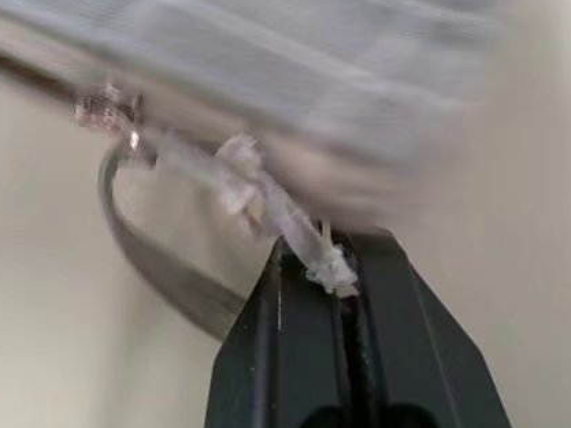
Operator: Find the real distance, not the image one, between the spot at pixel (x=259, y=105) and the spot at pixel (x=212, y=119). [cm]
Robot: I get 0.7 centimetres.
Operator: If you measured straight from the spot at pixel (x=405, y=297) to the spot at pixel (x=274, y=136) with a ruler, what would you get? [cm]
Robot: About 2.8 centimetres apart.
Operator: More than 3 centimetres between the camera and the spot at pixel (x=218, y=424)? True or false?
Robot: true
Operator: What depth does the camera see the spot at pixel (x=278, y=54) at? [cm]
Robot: The depth is 8.5 centimetres.
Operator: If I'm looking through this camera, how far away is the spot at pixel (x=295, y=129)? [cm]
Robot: The camera is 7.5 centimetres from the spot at pixel (x=295, y=129).
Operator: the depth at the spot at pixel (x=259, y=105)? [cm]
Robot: About 7.7 centimetres.
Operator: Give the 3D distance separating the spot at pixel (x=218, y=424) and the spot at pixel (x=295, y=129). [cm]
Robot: It's about 3.9 centimetres.
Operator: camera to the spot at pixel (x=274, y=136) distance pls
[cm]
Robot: That's 7.6 centimetres.
